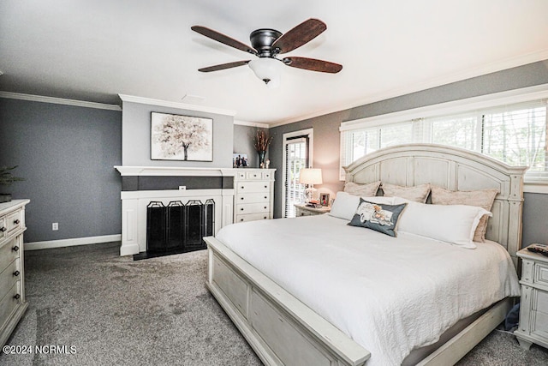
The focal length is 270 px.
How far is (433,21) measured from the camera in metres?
1.98

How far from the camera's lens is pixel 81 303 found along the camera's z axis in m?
2.62

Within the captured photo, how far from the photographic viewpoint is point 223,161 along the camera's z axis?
5.11 metres

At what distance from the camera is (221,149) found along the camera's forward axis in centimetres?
507

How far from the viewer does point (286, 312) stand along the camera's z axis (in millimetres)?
1580

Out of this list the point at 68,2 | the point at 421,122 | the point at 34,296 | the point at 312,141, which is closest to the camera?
the point at 68,2

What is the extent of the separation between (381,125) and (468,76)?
111 centimetres

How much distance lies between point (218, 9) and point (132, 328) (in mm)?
2548

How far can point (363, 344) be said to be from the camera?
1238 mm

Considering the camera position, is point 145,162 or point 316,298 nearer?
point 316,298

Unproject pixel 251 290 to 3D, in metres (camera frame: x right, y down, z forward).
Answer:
(-0.17, 0.81, 2.05)

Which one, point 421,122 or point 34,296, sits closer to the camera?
point 34,296

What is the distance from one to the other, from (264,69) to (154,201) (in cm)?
327

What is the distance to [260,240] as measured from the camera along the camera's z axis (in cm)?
232

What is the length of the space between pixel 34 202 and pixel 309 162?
179 inches

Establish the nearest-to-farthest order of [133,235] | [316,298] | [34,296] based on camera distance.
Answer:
[316,298] < [34,296] < [133,235]

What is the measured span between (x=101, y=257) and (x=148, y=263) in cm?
80

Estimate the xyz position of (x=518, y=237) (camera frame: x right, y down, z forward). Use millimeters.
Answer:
(2186, 490, 2436)

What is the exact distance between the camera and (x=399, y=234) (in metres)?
2.60

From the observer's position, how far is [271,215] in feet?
19.0

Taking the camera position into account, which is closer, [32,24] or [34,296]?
[32,24]

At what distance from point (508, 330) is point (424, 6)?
2.62 metres

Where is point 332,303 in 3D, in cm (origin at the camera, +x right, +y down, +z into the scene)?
(30, 62, 141)
